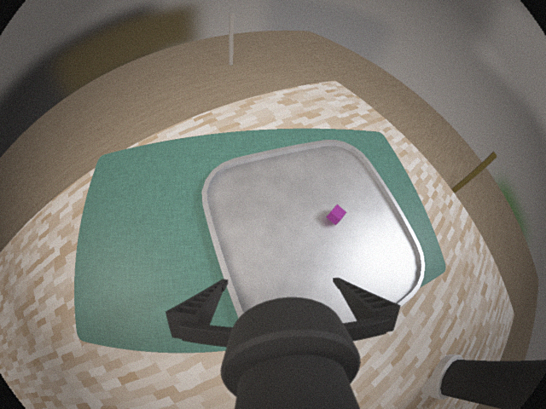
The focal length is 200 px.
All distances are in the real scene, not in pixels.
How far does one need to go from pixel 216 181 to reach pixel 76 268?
0.924ft

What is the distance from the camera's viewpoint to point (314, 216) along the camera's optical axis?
284 millimetres

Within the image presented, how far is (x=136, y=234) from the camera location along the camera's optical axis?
0.788 feet

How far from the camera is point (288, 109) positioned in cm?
40.9

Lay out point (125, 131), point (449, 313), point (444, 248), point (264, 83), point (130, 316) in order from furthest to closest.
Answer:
point (264, 83)
point (125, 131)
point (444, 248)
point (449, 313)
point (130, 316)

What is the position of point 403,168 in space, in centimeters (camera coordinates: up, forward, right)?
(8.0, 36.9, 28.8)

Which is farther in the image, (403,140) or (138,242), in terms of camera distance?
(403,140)

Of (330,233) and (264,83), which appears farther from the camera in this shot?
(264,83)

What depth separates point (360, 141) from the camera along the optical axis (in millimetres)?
385

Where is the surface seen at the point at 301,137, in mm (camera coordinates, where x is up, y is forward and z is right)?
(128, 364, 55)

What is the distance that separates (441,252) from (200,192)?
0.449 meters

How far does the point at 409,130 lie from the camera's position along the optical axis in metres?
2.120

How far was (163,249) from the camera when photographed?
238 mm

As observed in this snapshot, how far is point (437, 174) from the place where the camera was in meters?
0.388

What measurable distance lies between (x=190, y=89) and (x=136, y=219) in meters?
2.343

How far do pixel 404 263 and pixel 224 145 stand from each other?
364 mm

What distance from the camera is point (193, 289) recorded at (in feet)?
0.721
